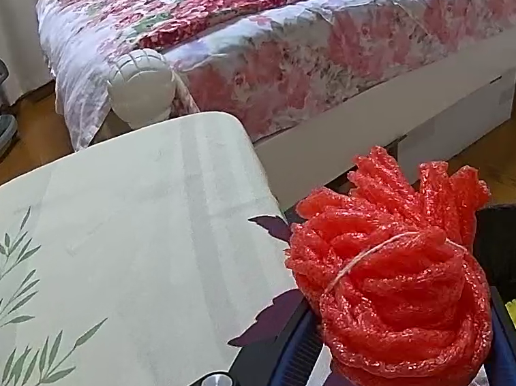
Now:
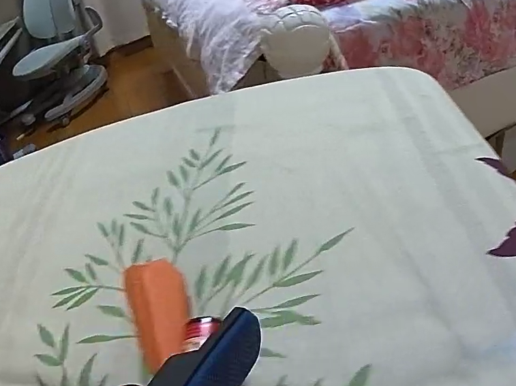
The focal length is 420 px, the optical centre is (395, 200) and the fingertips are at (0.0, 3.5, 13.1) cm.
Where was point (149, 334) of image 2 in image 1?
out of view
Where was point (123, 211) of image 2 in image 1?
out of view
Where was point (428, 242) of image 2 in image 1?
[170, 330]
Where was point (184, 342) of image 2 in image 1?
out of view
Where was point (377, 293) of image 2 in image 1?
out of view
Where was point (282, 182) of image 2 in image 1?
[65, 267]
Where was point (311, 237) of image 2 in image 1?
[73, 330]
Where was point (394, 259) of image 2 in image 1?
[137, 350]
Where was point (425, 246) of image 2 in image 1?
[167, 333]
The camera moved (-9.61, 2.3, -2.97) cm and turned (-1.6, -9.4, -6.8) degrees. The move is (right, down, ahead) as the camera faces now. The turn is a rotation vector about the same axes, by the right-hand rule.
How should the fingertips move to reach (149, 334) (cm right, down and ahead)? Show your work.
Same point in image 1: out of view, so can't triangulate
Depth by eye ≈ 14.0 cm
Right of the camera ≈ -9.8 cm
Down from the camera ≈ 5.3 cm
Offset = (right, down, depth) − fingertips = (-9.8, 5.3, 14.0) − (0.0, 3.5, 13.1) = (-9.8, 1.8, 0.9) cm
If I closed now, would that point be between the fingertips? no
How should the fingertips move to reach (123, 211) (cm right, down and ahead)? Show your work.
Same point in image 1: out of view, so can't triangulate
Depth by eye ≈ 22.6 cm
Right of the camera ≈ -17.3 cm
Down from the camera ≈ 0.7 cm
Offset = (right, down, depth) − fingertips = (-17.3, 0.7, 22.6) − (0.0, 3.5, 13.1) = (-17.3, -2.8, 9.5) cm
If I closed now, would that point be between the fingertips? no
